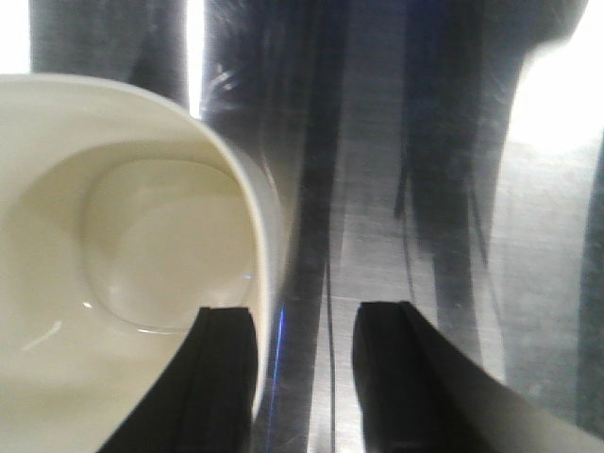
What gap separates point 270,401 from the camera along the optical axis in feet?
0.860

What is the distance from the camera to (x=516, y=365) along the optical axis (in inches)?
10.11

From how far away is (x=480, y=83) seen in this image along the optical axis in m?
0.245

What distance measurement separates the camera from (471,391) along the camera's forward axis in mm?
73

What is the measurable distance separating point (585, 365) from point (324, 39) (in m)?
0.225

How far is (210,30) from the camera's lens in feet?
0.813

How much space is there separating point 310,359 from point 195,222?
9.9 centimetres

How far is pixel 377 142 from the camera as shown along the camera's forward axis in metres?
0.249

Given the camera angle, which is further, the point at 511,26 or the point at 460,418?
the point at 511,26

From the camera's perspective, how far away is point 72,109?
131 millimetres

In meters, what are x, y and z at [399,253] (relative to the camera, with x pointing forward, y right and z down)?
(0.254, 0.053, 0.023)

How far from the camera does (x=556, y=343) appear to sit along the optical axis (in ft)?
0.837

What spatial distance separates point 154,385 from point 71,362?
6.70 inches

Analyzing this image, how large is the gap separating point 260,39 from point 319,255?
0.120 meters

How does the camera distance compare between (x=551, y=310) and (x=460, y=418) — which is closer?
(x=460, y=418)

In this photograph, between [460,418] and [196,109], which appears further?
[196,109]

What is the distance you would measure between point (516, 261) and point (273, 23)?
180mm

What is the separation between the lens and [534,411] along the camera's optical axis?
7.0cm

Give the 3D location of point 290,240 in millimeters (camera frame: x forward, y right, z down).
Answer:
(256, -6, 16)

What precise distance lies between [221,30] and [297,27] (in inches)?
1.59

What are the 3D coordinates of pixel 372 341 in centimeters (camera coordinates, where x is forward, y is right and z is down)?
(9.1, 1.4, 2.5)
